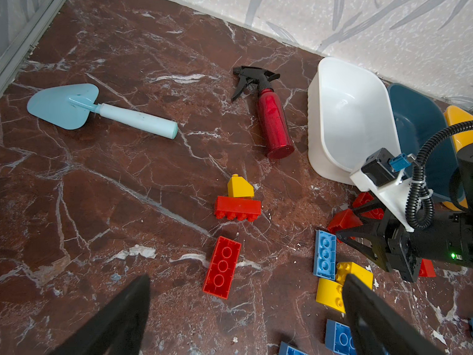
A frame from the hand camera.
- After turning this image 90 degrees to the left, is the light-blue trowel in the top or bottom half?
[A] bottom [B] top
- [A] bottom
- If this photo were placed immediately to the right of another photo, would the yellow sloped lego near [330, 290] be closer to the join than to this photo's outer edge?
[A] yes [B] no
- [B] no
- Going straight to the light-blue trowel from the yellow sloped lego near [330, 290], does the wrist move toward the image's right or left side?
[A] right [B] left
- [B] left
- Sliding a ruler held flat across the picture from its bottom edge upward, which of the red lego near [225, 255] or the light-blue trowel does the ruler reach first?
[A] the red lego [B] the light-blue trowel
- [A] the red lego
